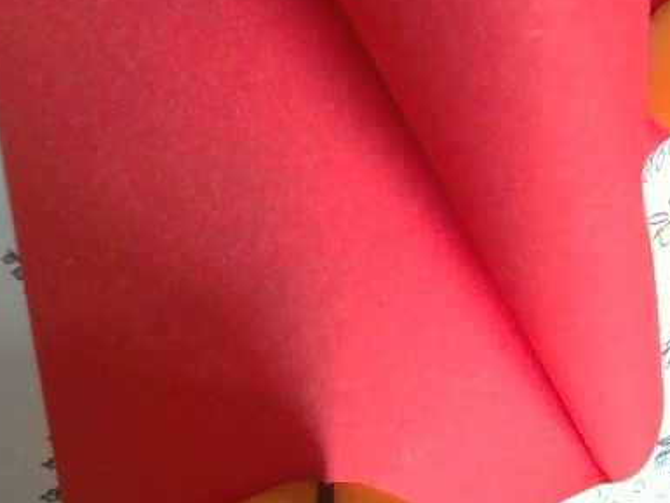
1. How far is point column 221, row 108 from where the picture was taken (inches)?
2.6
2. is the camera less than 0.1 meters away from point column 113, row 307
Yes
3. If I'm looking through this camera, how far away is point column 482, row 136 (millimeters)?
74
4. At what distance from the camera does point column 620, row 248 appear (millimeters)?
92
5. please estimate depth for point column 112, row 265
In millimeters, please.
64
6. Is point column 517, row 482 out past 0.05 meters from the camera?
Yes
